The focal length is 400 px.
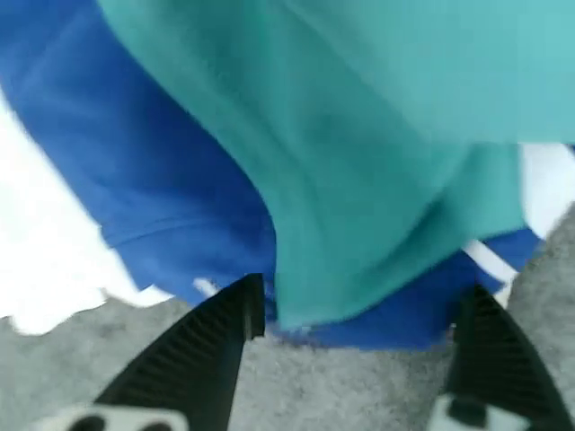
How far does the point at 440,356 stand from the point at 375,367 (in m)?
0.033

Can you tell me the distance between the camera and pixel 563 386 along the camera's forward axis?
0.207m

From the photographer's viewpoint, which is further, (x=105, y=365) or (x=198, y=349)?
(x=105, y=365)

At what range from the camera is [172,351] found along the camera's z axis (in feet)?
0.309

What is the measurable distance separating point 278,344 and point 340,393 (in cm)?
4.3

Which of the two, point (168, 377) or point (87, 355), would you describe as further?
point (87, 355)

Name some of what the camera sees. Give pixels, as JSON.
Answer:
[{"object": "blue shirt", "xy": [144, 162]}, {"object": "teal shirt", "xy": [359, 180]}]

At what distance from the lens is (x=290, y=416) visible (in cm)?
22.1

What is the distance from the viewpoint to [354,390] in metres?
0.214

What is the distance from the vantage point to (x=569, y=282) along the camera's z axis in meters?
0.191

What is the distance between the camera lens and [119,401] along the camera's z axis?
0.078m

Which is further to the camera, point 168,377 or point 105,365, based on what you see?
point 105,365

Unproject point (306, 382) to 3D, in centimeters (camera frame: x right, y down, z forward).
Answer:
(1.1, 8.8, 21.4)

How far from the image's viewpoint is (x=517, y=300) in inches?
7.66

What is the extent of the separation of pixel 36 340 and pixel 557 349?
0.268 m

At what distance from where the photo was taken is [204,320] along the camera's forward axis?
0.349 feet

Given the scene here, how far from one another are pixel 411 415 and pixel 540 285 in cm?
9.4

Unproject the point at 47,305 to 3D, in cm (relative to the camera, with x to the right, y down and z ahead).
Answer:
(-12.1, 4.5, 20.5)
